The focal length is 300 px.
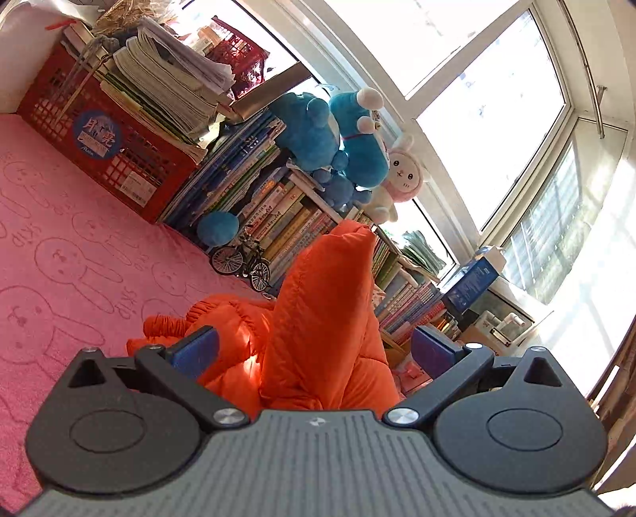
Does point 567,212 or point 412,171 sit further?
point 567,212

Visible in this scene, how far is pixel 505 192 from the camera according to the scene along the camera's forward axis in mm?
1127

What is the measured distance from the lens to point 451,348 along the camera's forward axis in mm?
101

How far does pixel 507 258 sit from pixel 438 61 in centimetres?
88.0

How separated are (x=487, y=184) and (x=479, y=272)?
0.40m

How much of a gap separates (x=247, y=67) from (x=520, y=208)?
4.182ft

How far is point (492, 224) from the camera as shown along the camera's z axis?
1129mm

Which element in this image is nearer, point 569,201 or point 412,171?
point 412,171

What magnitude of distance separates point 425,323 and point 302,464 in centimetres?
101.7

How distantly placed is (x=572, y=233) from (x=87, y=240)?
152.2 centimetres

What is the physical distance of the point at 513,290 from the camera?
3.258 ft

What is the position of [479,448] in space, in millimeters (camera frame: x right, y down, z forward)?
(31, 36, 42)

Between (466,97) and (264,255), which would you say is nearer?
(264,255)

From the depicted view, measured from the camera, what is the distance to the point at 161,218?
487 millimetres

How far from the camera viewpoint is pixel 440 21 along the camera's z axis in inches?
27.29

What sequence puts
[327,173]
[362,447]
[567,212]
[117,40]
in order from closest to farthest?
1. [362,447]
2. [117,40]
3. [327,173]
4. [567,212]

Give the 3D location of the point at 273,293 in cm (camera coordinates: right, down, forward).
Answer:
(-10.3, 8.5, 69.3)

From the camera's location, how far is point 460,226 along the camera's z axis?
41.81 inches

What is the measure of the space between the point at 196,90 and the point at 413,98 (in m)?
0.64

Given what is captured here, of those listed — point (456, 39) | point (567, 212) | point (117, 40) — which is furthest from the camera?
point (567, 212)

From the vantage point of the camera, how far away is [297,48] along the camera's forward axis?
2.046 feet

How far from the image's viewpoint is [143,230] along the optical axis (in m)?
0.42

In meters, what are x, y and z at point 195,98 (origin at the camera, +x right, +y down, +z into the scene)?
(-0.187, -0.244, 0.380)
